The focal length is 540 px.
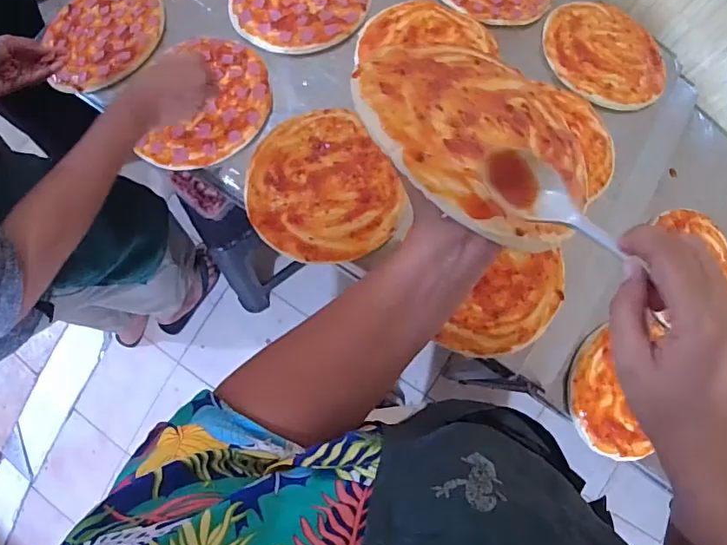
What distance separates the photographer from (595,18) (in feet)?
2.36

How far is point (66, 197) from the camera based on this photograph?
41.6cm

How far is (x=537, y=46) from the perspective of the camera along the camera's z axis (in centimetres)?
71.8

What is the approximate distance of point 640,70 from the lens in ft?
2.29

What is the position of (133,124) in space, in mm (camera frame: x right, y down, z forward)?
(-232, -152, 489)

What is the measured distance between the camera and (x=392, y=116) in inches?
12.44

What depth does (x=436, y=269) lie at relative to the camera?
33.9cm

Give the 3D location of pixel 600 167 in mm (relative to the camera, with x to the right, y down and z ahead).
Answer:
(312, -146, 655)

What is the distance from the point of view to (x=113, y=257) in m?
0.72

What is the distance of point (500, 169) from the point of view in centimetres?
29.4

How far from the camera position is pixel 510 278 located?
63.0cm

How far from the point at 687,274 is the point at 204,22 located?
72.8cm

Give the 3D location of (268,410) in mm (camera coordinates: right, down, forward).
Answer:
(-63, 89, 341)
